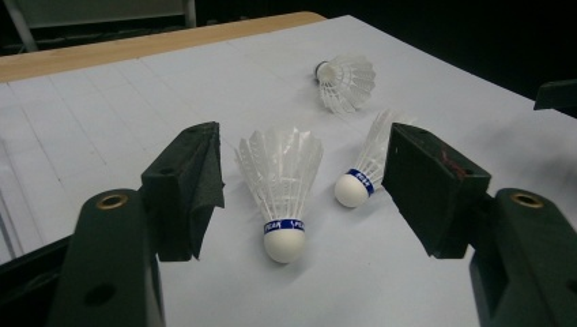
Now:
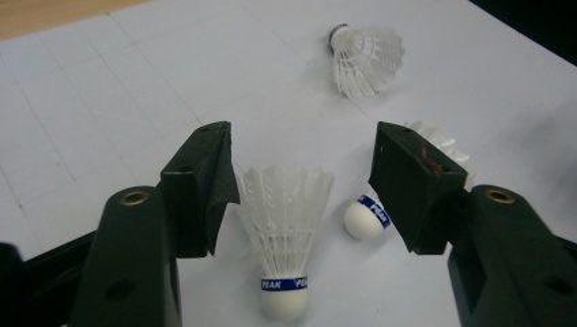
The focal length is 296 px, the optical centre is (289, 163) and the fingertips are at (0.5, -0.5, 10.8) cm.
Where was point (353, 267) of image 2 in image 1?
[346, 231]
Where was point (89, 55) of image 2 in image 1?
[121, 83]
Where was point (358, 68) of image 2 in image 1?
[340, 93]
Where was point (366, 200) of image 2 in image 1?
[353, 171]
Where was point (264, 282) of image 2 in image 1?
[267, 226]
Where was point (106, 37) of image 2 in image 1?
[135, 72]
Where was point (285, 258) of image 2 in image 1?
[284, 206]
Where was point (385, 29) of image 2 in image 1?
[358, 58]
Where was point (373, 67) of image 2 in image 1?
[352, 91]
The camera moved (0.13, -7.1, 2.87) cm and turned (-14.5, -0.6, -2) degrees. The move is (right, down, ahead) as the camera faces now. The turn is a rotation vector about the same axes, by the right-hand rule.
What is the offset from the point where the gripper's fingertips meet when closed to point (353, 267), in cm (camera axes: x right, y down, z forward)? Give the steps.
In image 1: (346, 231)
Lens distortion: small
Without the rotation = (346, 231) rotated by (14.5, 0.6, 2) degrees = (347, 157)
Disparity in y = 157 − 267 = -110 px
Pixels from centre = 157 − 163 = -6 px
Depth = (focal length × move down − pixels from centre × move ahead) ÷ disparity = (296 × (-7.1) − (-6) × 2.87) ÷ (-110) = (-2101.6 − (-17.22)) ÷ (-110) = -2084.38 ÷ (-110) = 18.9 cm
Right of the camera = (x − centre x) × depth ÷ focal length = (353 − 289) × 18.9 ÷ 296 = 4.1 cm
Down from the camera = (y − centre y) × depth ÷ focal length = (267 − 163) × 18.9 ÷ 296 = 6.6 cm
Offset = (right, down, depth) − fingertips = (4.1, 6.6, 18.9) − (0.5, -0.5, 10.8) = (3.6, 7.1, 8.1) cm
Would closing now pinch that exact spot? no
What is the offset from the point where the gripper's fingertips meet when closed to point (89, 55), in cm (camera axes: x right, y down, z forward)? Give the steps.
In image 1: (121, 83)
Lens distortion: small
Without the rotation = (121, 83) rotated by (14.5, 0.6, 2) degrees = (111, -11)
Disparity in y = -11 − 55 = -66 px
Pixels from centre = -11 − 163 = -174 px
Depth = (focal length × move down − pixels from centre × move ahead) ÷ disparity = (296 × (-7.1) − (-174) × 2.87) ÷ (-66) = (-2101.6 − (-499.38)) ÷ (-66) = -1602.22 ÷ (-66) = 24.3 cm
Right of the camera ≈ -16.6 cm
Down from the camera ≈ -9.0 cm
Offset = (right, down, depth) − fingertips = (-16.6, -9.0, 24.3) − (0.5, -0.5, 10.8) = (-17.1, -8.5, 13.5) cm
Would closing now pinch that exact spot? no
